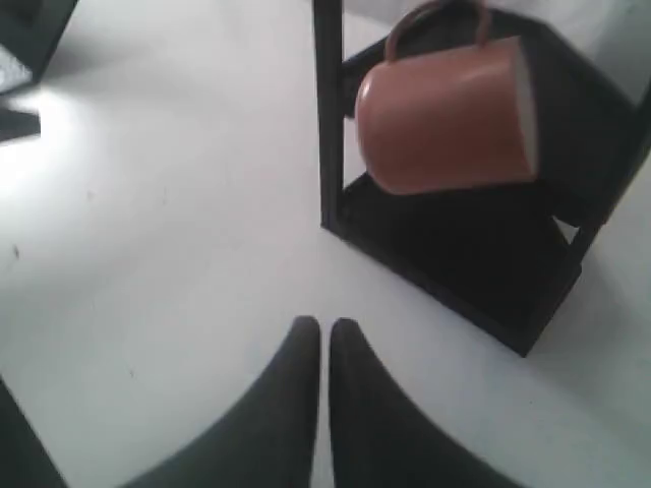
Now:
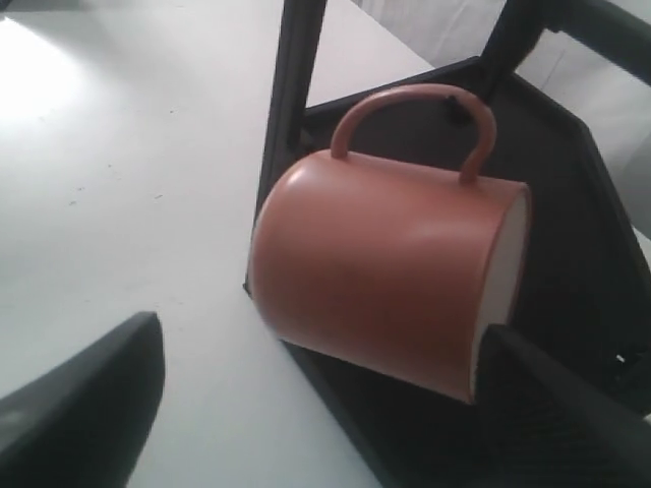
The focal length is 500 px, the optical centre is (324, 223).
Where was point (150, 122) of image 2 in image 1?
[191, 136]
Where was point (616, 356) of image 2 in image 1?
[617, 162]
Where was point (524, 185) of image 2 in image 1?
[516, 39]
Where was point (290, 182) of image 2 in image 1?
[364, 91]
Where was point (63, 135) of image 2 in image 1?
[129, 164]
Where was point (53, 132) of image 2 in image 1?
[120, 164]
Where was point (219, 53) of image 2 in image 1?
[223, 68]
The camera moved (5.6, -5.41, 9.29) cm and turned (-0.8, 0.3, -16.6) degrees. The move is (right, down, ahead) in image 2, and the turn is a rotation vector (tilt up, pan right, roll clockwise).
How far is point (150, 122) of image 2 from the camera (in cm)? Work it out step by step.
Same point in image 1: (191, 136)
Lens distortion: small
Corrected for the turn = (191, 136) rotated by (0.8, -0.3, 16.6) degrees = (219, 94)
Shift in x = 219 - 150 = 69 px
Pixels from centre = 219 - 324 = -105 px
Depth = (focal length * move right - pixels from centre * move ahead) / shift = (500 * 5.6 - (-105) * 9.29) / 69 = (2800 - (-975.45)) / 69 = 3775.45 / 69 = 54.7 cm
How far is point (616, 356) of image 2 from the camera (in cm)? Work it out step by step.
Same point in image 1: (617, 162)
Lens distortion: small
Corrected for the turn = (617, 162) rotated by (0.8, -0.3, 16.6) degrees = (620, 241)
Shift in y = 241 - 356 = -115 px
Pixels from centre = 241 - 223 = 18 px
Depth = (focal length * move down - pixels from centre * move ahead) / shift = (500 * (-5.41) - 18 * 9.29) / (-115) = (-2705 - 167.22) / (-115) = -2872.22 / (-115) = 25.0 cm
